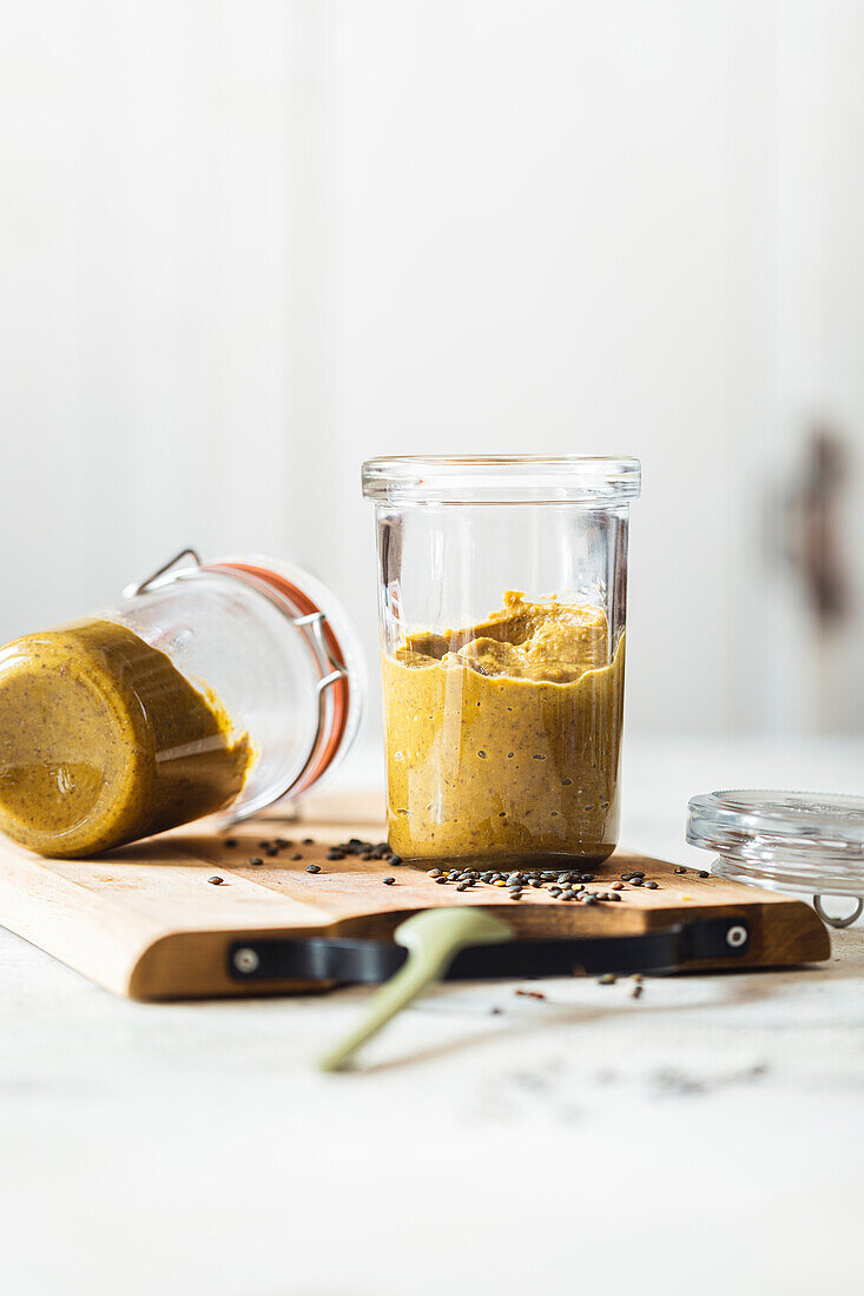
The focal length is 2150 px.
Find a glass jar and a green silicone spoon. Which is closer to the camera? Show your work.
Glass jar: pixel (503, 655), depth ≈ 77.0 cm
Green silicone spoon: pixel (420, 967), depth ≈ 64.2 cm
Comparison: 64.2 < 77.0
Closer: green silicone spoon
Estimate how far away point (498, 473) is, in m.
0.776
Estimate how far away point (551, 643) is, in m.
0.773
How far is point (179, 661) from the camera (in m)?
0.818
